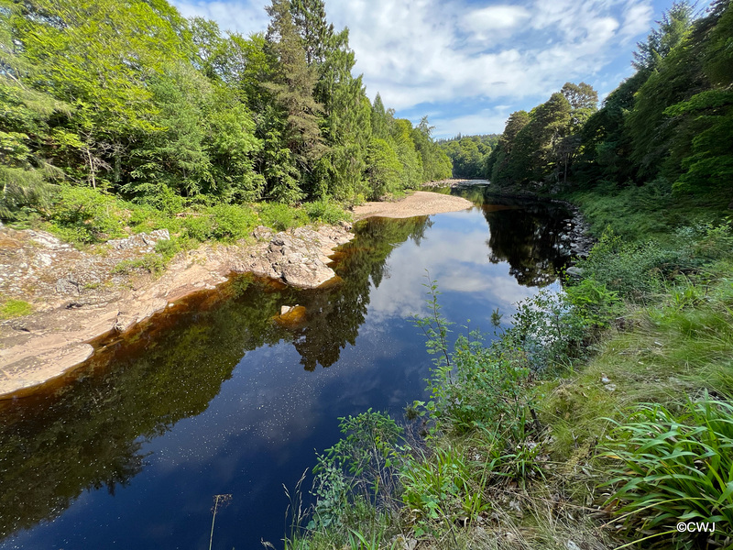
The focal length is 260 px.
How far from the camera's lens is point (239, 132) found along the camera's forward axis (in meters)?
15.2

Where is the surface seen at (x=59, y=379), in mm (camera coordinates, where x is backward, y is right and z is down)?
(-6547, -7699, 2605)

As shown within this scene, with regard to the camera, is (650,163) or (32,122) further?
(650,163)

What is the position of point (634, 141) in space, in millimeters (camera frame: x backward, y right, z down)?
(-19797, 20297, -10096)

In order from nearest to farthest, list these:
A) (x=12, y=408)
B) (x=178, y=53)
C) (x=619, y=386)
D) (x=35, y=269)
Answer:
(x=619, y=386), (x=12, y=408), (x=35, y=269), (x=178, y=53)

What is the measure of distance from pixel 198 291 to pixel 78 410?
591cm

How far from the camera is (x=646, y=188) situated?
1717 centimetres

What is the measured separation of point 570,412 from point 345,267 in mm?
12192

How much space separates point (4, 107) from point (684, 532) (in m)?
17.1

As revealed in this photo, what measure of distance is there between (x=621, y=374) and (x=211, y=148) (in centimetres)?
1970

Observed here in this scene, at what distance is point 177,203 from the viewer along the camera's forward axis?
1362 centimetres

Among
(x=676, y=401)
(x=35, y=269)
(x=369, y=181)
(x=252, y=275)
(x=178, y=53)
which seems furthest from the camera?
(x=369, y=181)

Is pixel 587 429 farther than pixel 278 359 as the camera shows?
No

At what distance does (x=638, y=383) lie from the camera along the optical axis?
2531 mm

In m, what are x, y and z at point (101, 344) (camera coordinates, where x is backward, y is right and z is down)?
(-7.75, -7.87, 2.05)

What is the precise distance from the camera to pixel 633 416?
2023 mm

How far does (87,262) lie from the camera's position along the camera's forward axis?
30.9 feet

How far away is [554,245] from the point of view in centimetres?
1636

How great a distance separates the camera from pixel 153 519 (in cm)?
409

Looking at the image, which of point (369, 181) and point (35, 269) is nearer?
point (35, 269)

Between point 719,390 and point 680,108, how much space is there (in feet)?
35.0

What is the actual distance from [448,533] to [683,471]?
5.24ft

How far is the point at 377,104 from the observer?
36656 millimetres
